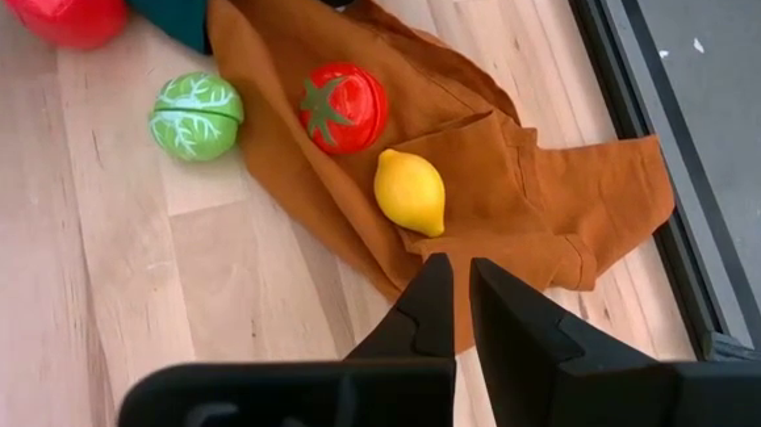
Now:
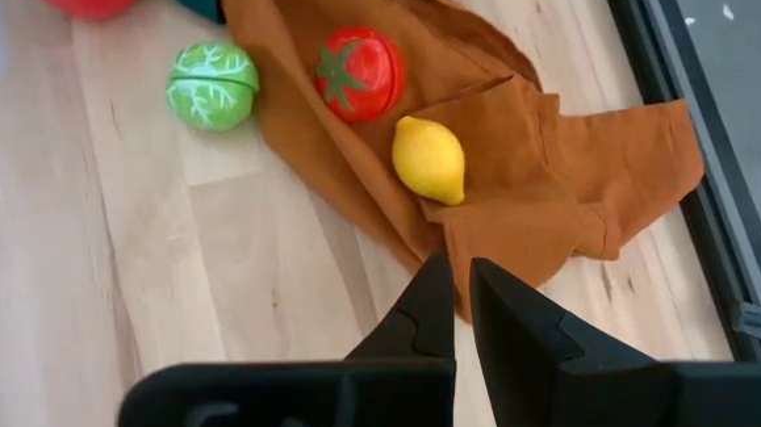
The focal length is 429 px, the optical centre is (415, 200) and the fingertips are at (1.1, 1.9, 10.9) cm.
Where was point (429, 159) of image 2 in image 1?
[410, 191]
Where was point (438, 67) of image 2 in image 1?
[419, 102]
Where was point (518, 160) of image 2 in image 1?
[497, 193]
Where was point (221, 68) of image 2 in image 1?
[206, 101]
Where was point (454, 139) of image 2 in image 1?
[434, 172]
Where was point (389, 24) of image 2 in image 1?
[373, 60]
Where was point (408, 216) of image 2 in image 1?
[388, 247]
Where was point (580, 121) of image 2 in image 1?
[557, 154]
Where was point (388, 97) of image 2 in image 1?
[370, 131]
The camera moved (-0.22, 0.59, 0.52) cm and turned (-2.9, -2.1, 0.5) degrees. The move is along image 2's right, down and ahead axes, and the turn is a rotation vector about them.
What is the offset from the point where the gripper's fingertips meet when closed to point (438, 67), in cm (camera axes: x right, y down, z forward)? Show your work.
Match in image 1: (419, 102)
Lens distortion: small, but the point shifts too little to triangulate reliably
Depth by eye ≈ 29.0 cm
Right of the camera = (x − centre x) × depth ÷ focal length = (438 − 415) × 29.0 ÷ 429 = 1.6 cm
Down from the camera = (y − centre y) × depth ÷ focal length = (67 − 200) × 29.0 ÷ 429 = -9.0 cm
Offset = (right, down, depth) − fingertips = (1.6, -9.0, 29.0) − (1.1, 1.9, 10.9) = (0.5, -10.9, 18.1) cm
Between the fingers? no
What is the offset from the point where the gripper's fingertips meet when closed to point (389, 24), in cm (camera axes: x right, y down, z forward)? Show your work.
Match in image 1: (373, 60)
Lens distortion: small
With the camera's turn undone = (373, 60) rotated by (2.9, 2.1, -0.5) degrees = (387, 36)
Parallax in y = 36 − 24 = 12 px
Pixels from centre = 36 − 200 = -164 px
Depth = (focal length × move down − pixels from centre × move ahead) ÷ parallax = (429 × 0.59 − (-164) × 0.52) ÷ 12 = (253.11 − (-85.28)) ÷ 12 = 338.39 ÷ 12 = 28.2 cm
Right of the camera = (x − centre x) × depth ÷ focal length = (389 − 415) × 28.2 ÷ 429 = -1.7 cm
Down from the camera = (y − centre y) × depth ÷ focal length = (24 − 200) × 28.2 ÷ 429 = -11.6 cm
Offset = (right, down, depth) − fingertips = (-1.7, -11.6, 28.2) − (1.1, 1.9, 10.9) = (-2.8, -13.5, 17.3) cm
Between the fingers? no
